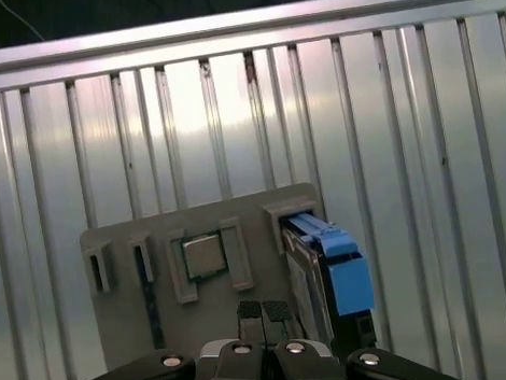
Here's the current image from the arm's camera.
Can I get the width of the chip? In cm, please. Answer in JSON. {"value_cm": 3.1}
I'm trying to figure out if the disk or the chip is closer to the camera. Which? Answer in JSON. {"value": "disk"}
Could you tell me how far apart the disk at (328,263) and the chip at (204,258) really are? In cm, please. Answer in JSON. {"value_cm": 15.8}
